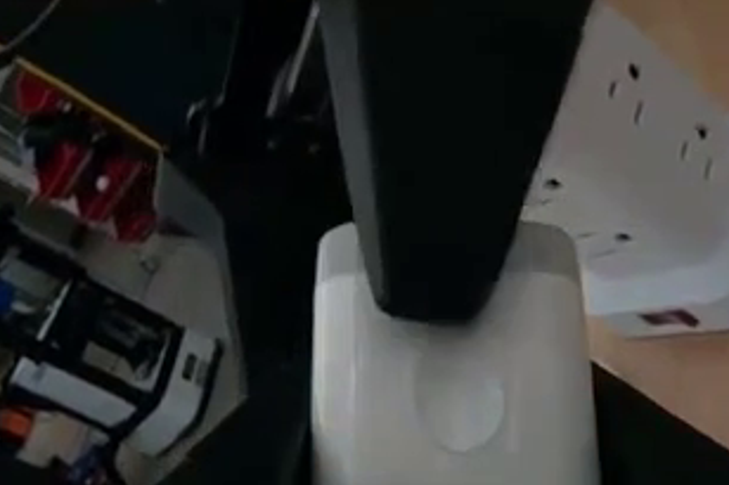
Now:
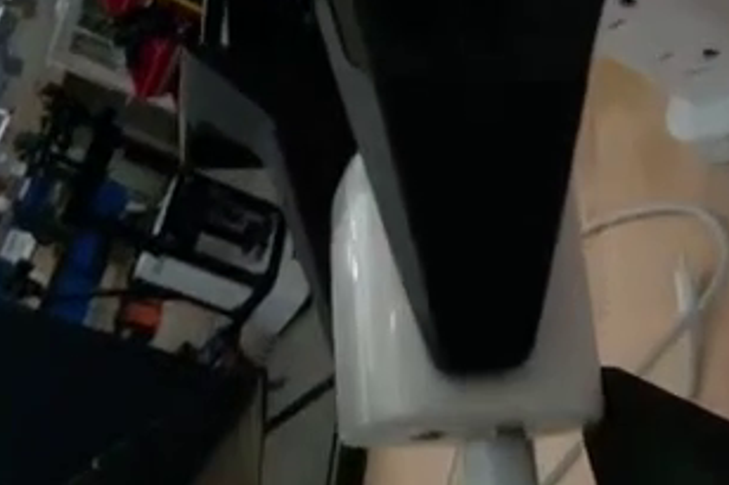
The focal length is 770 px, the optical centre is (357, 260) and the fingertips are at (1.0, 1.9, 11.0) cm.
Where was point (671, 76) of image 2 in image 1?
[587, 254]
